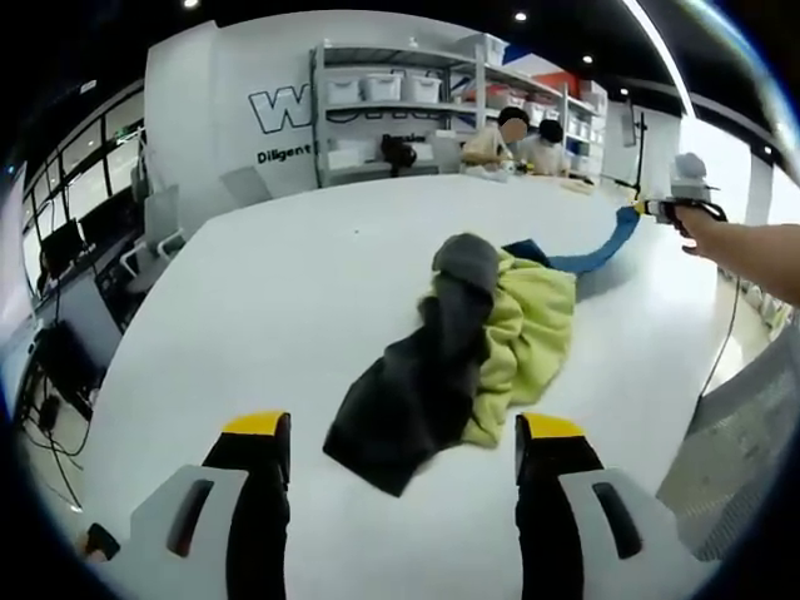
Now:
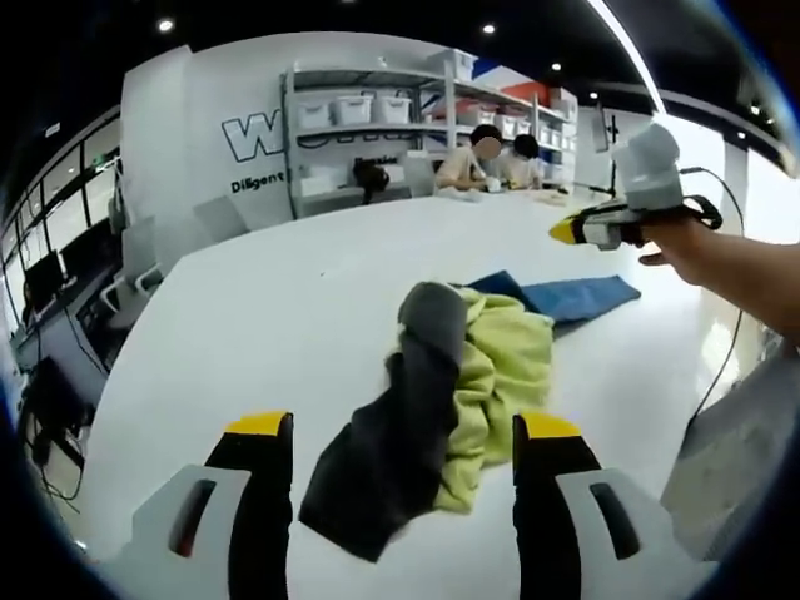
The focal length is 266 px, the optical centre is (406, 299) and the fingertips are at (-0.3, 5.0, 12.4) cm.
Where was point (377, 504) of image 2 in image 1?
[405, 436]
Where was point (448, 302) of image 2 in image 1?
[483, 250]
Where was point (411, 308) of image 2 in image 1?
[445, 255]
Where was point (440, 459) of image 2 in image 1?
[471, 388]
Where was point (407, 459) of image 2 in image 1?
[440, 386]
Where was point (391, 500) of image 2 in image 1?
[421, 427]
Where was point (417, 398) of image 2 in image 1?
[451, 333]
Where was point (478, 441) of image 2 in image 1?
[507, 376]
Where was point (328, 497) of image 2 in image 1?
[358, 426]
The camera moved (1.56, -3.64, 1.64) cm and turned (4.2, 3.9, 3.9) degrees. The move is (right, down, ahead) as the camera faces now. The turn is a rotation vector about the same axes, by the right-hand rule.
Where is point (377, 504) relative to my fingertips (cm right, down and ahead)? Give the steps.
In image 1: (405, 436)
Lens distortion: too large to triangulate
Depth ~ 13.4 cm
Right of the camera ~ -1.9 cm
Down from the camera ~ 13.2 cm
Offset = (right, down, depth) - fingertips = (-1.9, 13.2, 13.4) - (-0.3, 5.0, 12.4) = (-1.6, 8.2, 1.0) cm
If I closed now, would that point be between the fingertips? no
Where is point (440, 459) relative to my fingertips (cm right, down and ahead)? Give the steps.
In image 1: (471, 388)
Lens distortion: too large to triangulate
Depth ~ 15.6 cm
Right of the camera ~ 2.3 cm
Down from the camera ~ 10.8 cm
Offset = (right, down, depth) - fingertips = (2.3, 10.8, 15.6) - (-0.3, 5.0, 12.4) = (2.6, 5.8, 3.2) cm
If I closed now, would that point be between the fingertips? no
